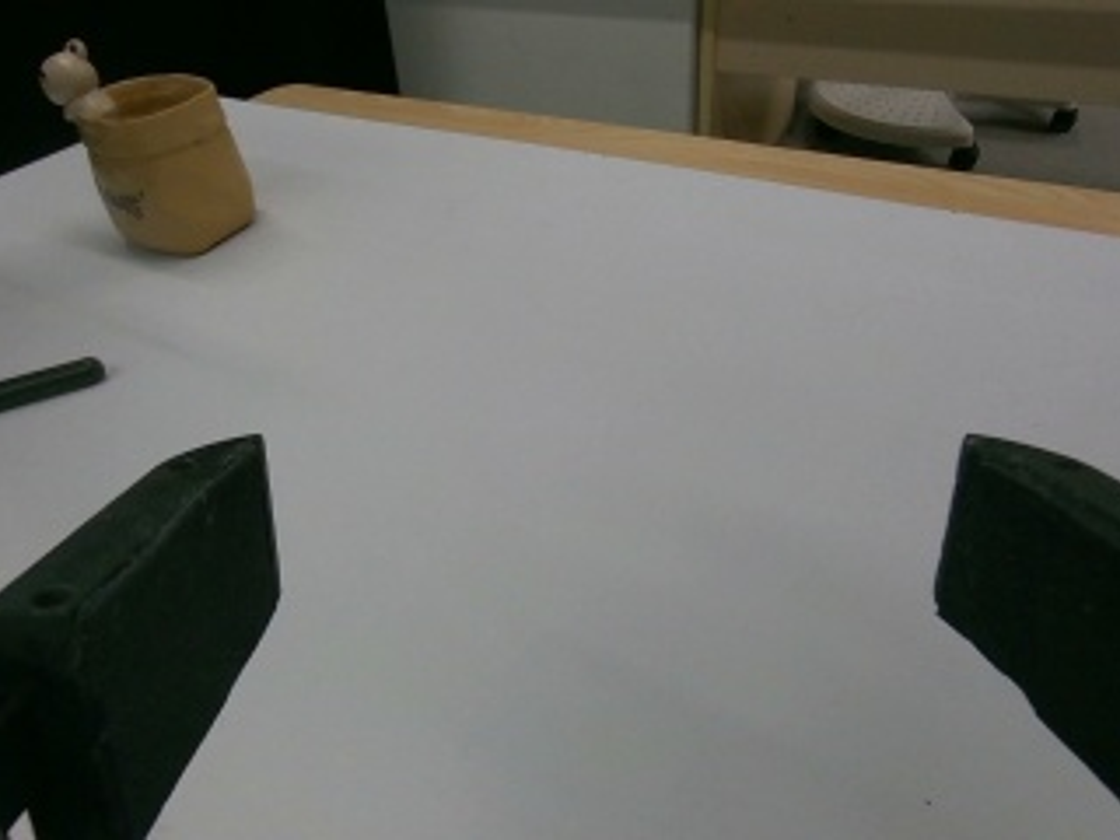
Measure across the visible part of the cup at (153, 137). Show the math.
Physical size ≈ 7.6 cm
Edge pixels: (92, 170), (219, 103)
Size in the image = √((219 - 92)² + (170 - 103)²) = 144 px
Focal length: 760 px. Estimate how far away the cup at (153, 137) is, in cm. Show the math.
Distance = focal length × physical size / size in the image = 760 × 7.6 / 144 = 40.1 cm
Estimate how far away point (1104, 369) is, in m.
0.283
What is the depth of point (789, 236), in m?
0.378
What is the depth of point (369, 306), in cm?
36.7
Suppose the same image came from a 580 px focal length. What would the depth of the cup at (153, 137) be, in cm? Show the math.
Distance = focal length × physical size / size in the image = 580 × 7.6 / 144 = 30.6 cm
